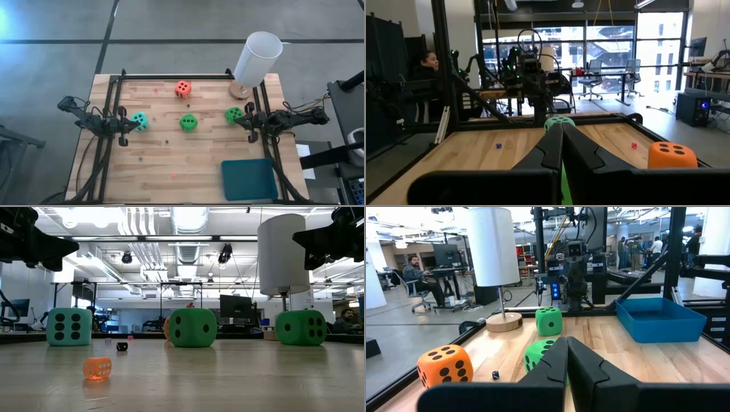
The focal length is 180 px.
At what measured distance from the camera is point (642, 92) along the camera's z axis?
4865 mm

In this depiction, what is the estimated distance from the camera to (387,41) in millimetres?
2589

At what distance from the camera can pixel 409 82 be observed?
2.605 feet

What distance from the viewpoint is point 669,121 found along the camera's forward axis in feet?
10.76

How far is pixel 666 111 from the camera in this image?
382.8 cm

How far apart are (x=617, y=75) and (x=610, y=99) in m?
0.63

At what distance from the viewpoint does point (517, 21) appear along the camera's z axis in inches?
179.17

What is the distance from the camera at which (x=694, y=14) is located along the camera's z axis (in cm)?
424.2

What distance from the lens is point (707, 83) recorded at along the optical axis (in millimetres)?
3356

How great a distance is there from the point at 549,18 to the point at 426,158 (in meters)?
4.57

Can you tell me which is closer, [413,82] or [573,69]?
[413,82]

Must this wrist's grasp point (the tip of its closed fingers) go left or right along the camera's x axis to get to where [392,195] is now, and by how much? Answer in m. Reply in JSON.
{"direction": "left", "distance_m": 0.338}

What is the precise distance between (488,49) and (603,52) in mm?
2868

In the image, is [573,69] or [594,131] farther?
[573,69]

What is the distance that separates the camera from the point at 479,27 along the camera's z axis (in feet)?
9.92

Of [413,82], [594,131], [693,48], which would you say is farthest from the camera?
[693,48]

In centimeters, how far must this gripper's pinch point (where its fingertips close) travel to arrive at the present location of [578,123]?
69.8

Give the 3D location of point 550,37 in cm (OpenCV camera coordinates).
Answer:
(8.9, -159.4, 461.4)

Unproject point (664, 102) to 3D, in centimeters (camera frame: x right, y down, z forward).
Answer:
(274.1, 3.0, 430.4)

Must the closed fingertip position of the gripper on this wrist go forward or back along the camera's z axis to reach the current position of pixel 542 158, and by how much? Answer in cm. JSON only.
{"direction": "back", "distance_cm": 4.4}

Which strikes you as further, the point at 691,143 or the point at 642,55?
the point at 642,55

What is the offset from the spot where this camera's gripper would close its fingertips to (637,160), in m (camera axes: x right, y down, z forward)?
(0.229, 0.140, 0.382)

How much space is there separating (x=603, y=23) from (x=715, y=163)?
370.4 cm

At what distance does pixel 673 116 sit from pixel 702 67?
1050mm

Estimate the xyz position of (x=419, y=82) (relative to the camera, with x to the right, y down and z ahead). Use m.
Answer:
(-0.577, -0.087, 0.835)

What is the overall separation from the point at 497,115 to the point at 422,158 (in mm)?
298

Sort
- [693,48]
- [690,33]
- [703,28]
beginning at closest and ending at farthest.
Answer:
1. [693,48]
2. [703,28]
3. [690,33]
